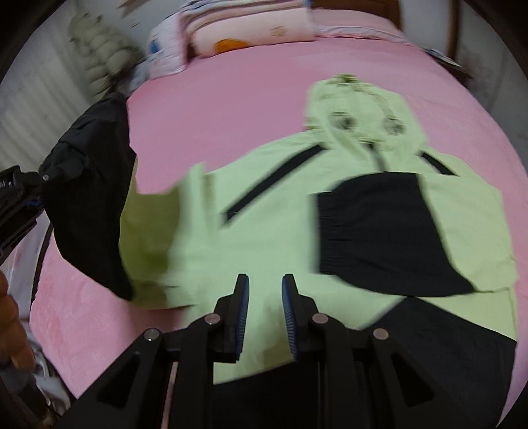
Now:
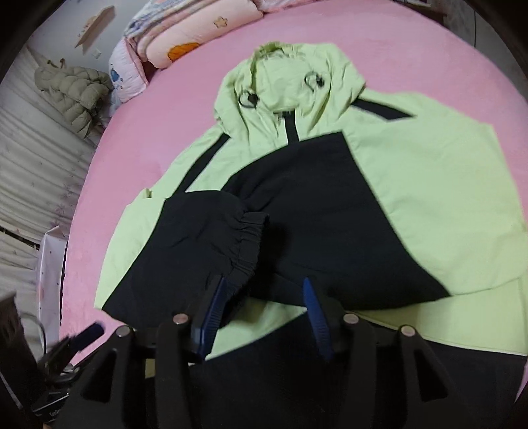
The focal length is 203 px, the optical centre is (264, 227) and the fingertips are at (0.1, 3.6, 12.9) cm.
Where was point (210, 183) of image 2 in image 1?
[310, 183]
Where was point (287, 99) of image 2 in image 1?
[372, 132]
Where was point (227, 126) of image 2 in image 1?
[328, 137]
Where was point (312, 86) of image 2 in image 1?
[393, 129]
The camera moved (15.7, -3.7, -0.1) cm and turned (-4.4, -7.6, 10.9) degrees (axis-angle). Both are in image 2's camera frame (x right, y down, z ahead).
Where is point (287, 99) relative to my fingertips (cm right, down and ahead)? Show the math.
Match in image 1: (372, 132)
Lens distortion: too large to triangulate
Estimated depth ~ 25.3 cm
Right of the camera ~ 3.4 cm
Down from the camera ~ -18.7 cm
From the fingertips = (right, down, depth) - fingertips = (3.4, -18.7, 25.3) - (0.1, 3.6, 12.9) = (3.3, -22.3, 12.4) cm
Between the fingers? no
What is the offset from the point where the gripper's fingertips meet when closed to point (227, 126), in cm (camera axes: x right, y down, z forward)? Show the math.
Match in image 1: (328, 137)
Lens distortion: too large to triangulate
Estimated depth ~ 26.6 cm
Right of the camera ~ -5.4 cm
Down from the camera ~ -14.8 cm
From the fingertips = (right, down, depth) - fingertips = (-5.4, -14.8, 26.6) - (0.1, 3.6, 12.9) = (-5.5, -18.4, 13.7) cm
Between the fingers? no
